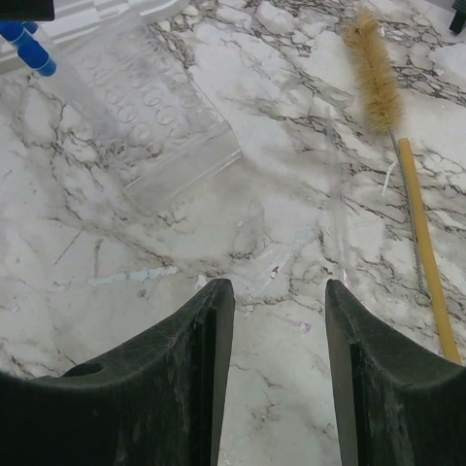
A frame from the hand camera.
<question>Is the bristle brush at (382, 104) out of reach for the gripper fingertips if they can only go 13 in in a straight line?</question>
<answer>no</answer>
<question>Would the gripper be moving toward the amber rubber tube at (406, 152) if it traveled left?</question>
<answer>no</answer>
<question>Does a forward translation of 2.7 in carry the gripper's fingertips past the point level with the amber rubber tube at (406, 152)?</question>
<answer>no</answer>
